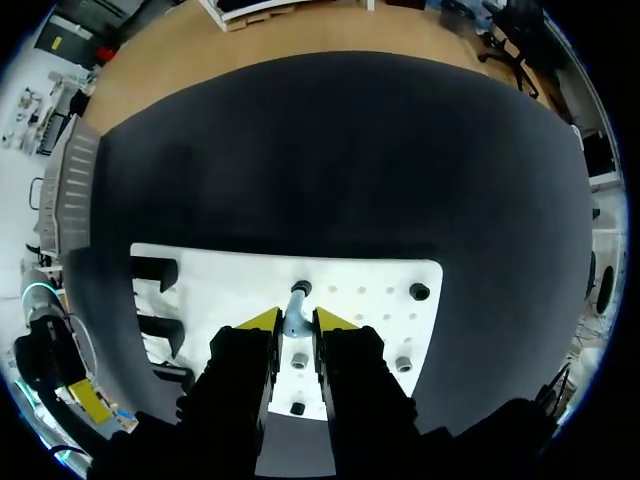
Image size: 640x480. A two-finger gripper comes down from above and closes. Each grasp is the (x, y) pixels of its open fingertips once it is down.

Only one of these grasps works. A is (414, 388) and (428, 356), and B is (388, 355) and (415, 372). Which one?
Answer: B

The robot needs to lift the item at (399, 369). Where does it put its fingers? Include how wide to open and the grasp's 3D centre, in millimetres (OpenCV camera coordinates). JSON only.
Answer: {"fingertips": [[390, 356], [411, 373]], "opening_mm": 30, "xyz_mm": [75, 103, 130]}

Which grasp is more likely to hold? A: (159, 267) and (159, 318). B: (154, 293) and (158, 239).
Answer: B

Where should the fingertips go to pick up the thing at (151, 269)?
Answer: [[150, 238], [170, 292]]

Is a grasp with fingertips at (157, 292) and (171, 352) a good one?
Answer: Yes

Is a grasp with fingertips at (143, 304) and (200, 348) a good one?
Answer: Yes

